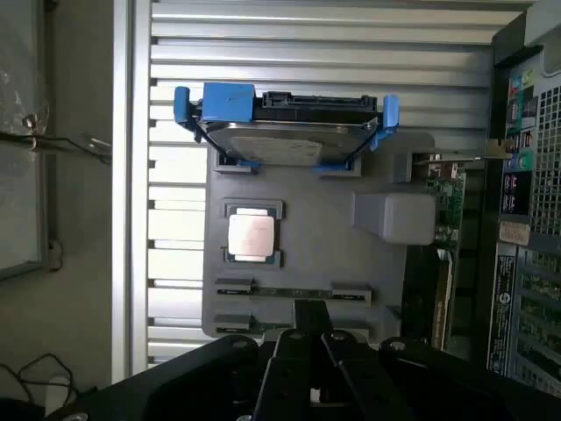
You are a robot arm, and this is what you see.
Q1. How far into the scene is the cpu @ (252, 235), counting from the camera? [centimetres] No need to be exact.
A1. 32

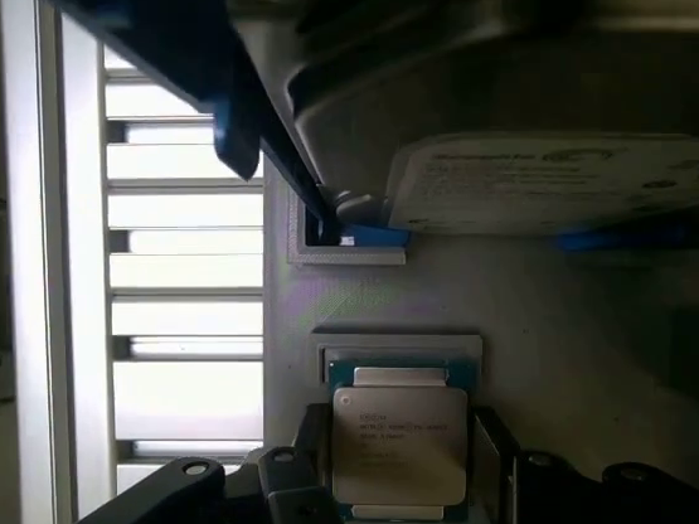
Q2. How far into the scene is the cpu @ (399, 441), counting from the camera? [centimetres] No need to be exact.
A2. 14

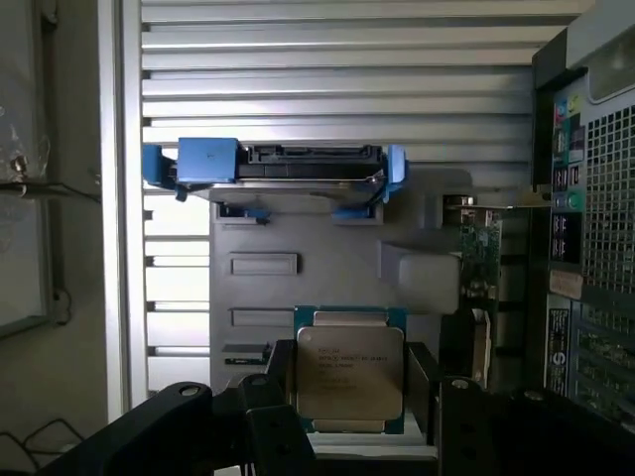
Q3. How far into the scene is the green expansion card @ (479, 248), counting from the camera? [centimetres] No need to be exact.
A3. 27

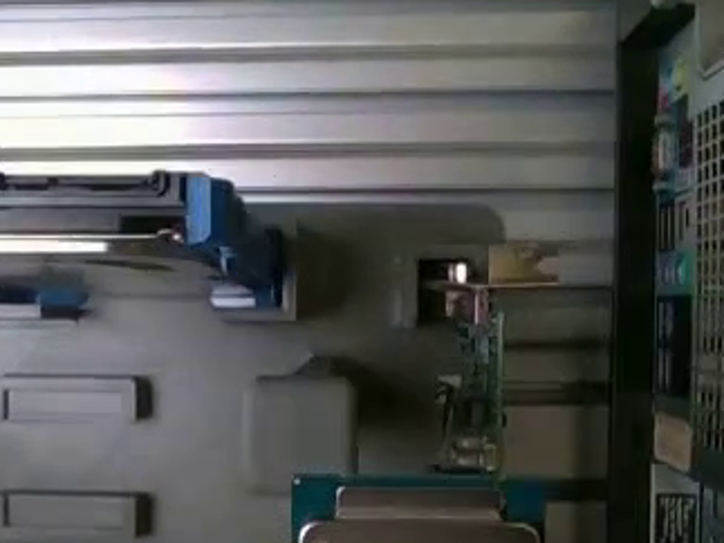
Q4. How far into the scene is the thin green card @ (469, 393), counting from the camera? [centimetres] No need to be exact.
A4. 30

